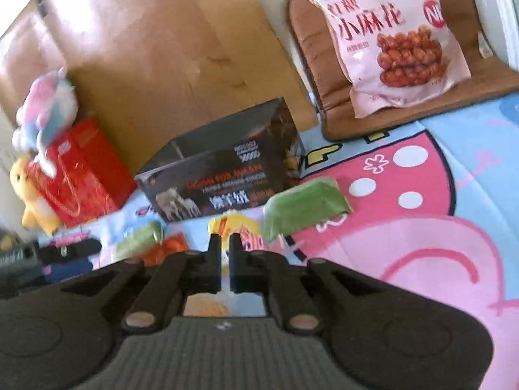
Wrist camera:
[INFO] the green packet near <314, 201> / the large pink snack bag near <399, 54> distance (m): 0.235
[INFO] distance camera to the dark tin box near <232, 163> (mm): 303
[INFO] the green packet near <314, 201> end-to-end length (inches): 3.2
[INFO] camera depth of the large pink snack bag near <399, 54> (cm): 28.2
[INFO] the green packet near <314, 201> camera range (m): 0.249
